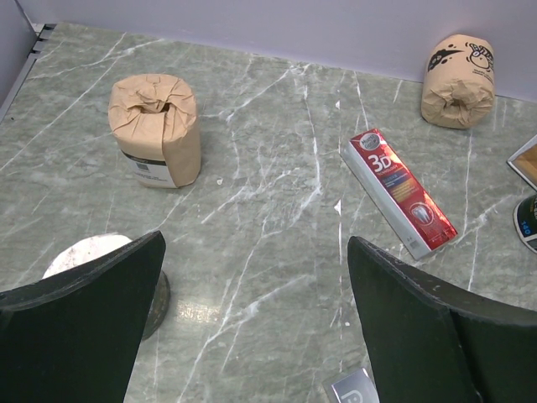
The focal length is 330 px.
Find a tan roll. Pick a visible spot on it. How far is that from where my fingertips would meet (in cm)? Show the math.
Where the fingertips would meet: pixel (254, 242), depth ≈ 14.9 cm
Tan roll: pixel (157, 130), depth ≈ 36.1 cm
Ahead = object depth - fingertip depth = 36.1 - 14.9 = 21.2 cm
Right of the fingertips ≈ -11.5 cm
Down from the fingertips ≈ -9.8 cm
Total distance = √(ahead² + right² + down²) = √(21.2² + (-11.5)² + (-9.8)²) = 26.0 cm
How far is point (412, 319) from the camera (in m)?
0.084
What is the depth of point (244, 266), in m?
0.427
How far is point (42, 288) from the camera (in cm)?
8.3
